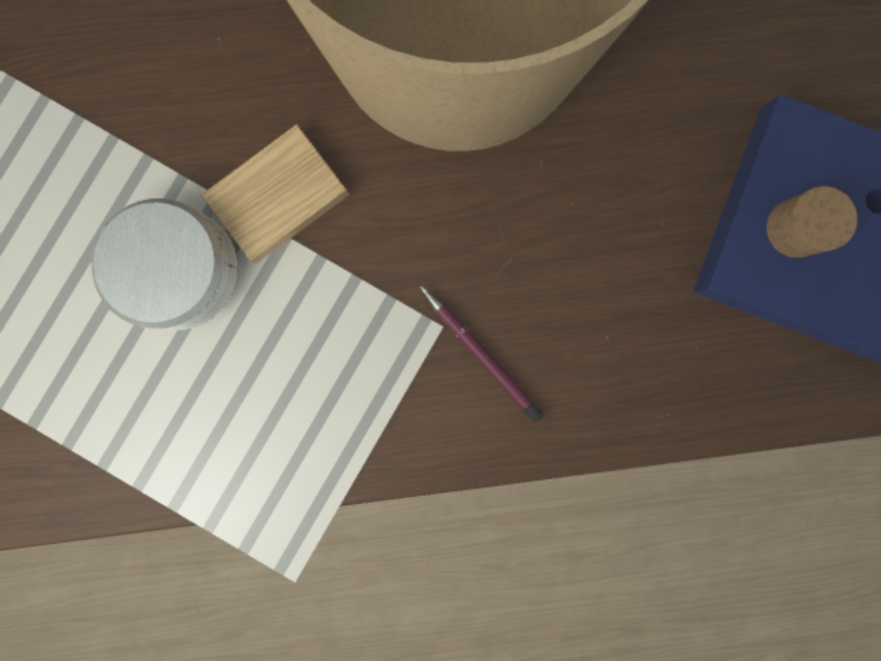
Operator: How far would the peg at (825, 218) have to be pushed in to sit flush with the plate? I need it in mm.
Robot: 27
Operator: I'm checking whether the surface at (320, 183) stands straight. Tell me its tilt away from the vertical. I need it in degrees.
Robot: 90
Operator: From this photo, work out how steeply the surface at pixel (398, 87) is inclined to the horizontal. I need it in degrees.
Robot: 83
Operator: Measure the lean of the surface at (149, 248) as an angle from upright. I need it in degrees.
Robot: 90
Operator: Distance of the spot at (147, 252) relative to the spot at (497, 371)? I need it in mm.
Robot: 241
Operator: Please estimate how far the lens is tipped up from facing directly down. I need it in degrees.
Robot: 2
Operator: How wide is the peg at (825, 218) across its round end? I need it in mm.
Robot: 40
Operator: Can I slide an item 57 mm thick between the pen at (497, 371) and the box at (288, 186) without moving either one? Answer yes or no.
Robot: Yes.
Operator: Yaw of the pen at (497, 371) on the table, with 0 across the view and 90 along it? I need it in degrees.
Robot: 48
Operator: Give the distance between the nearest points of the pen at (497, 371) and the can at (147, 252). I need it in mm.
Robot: 128
